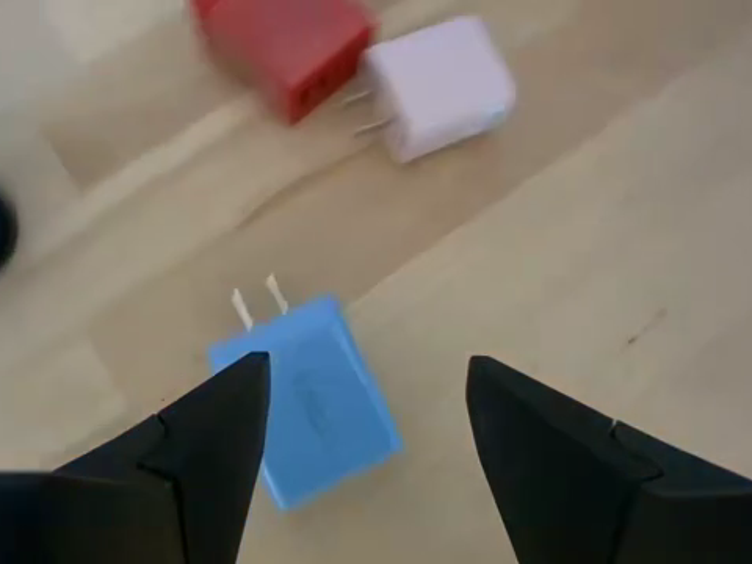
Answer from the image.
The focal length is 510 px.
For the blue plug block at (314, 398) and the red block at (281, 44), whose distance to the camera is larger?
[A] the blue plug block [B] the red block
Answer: B
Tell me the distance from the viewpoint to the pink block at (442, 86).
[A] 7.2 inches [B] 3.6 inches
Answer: A
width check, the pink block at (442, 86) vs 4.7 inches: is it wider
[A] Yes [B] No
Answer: B
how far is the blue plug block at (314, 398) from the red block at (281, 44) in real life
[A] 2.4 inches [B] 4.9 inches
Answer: B
